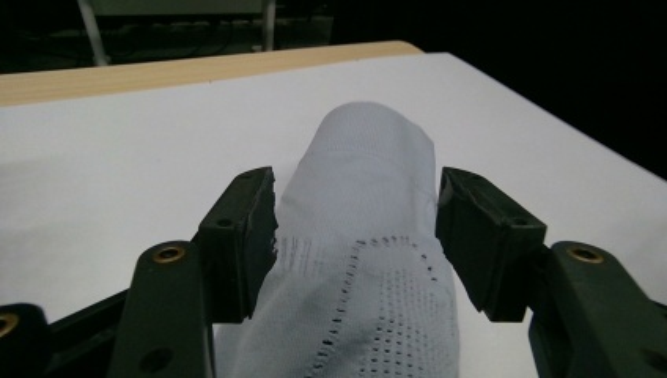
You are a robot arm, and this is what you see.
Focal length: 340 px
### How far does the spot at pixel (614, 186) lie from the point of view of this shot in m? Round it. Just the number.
0.37

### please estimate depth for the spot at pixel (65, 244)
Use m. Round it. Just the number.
0.20

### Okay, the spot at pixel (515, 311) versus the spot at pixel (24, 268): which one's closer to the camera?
spot at pixel (515, 311)

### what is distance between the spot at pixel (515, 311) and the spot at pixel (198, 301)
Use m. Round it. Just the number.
0.07

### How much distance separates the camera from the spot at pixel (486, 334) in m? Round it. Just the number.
0.21

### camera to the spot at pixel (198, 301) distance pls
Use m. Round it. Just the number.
0.06

